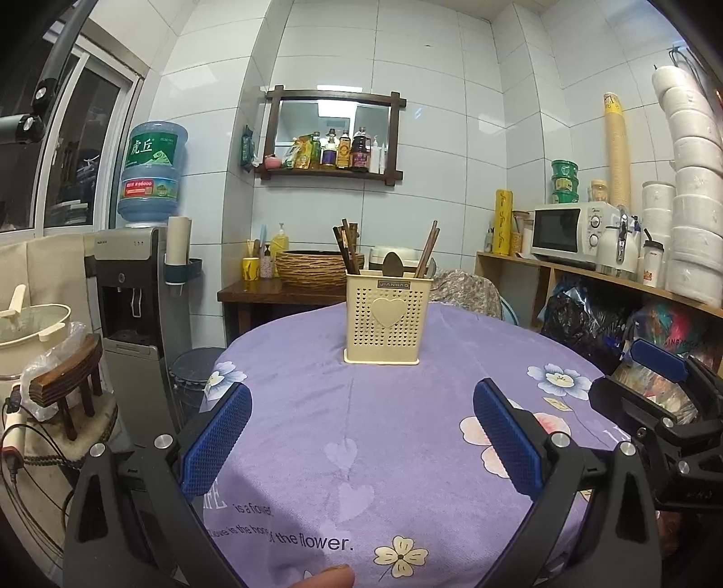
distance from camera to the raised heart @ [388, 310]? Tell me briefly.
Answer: 1.5 feet or so.
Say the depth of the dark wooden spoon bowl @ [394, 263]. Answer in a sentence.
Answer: Its depth is about 1.5 feet.
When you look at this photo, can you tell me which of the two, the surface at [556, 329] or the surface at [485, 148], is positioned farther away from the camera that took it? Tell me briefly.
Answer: Farther: the surface at [485, 148]
